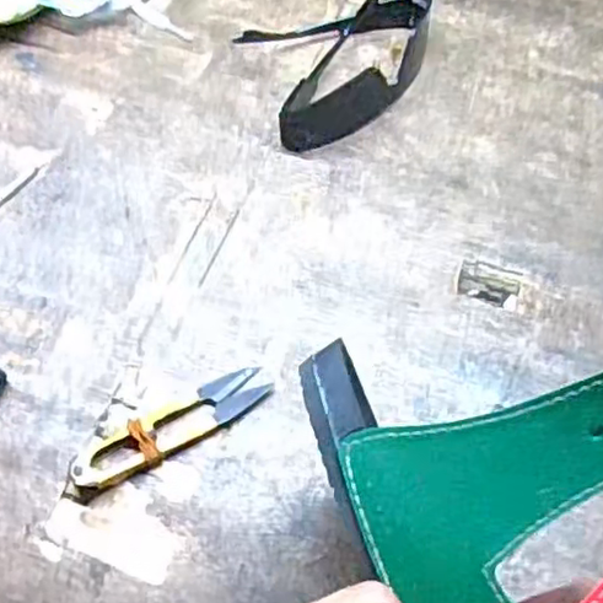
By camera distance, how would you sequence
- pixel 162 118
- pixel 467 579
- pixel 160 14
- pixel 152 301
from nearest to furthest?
pixel 467 579 < pixel 152 301 < pixel 162 118 < pixel 160 14

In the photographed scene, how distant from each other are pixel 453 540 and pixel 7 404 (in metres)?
0.235

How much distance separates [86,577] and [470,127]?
13.27 inches

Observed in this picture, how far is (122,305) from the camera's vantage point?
409mm

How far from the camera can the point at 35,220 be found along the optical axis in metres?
0.435

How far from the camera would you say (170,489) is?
1.163 ft

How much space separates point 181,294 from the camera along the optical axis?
41.3 centimetres

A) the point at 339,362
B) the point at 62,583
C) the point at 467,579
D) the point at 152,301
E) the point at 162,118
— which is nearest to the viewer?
the point at 467,579

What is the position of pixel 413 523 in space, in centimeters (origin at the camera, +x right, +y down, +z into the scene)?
(3.5, 7.0, 24.3)

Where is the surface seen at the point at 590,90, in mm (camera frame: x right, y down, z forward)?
(184, -134, 502)

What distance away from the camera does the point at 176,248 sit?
430 mm

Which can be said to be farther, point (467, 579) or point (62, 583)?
point (62, 583)

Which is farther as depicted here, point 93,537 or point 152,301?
point 152,301

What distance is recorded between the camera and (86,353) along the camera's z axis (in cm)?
39.3

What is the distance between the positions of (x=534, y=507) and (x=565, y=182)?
278mm

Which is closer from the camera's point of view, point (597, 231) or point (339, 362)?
point (339, 362)

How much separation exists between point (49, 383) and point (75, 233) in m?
0.093

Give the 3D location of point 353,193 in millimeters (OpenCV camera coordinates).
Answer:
(30, -62, 453)

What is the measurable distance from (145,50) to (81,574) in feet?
1.091

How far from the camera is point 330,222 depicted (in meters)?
0.441

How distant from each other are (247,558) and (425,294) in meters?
0.167

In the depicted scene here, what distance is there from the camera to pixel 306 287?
41.7cm

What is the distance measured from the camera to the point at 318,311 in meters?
0.410
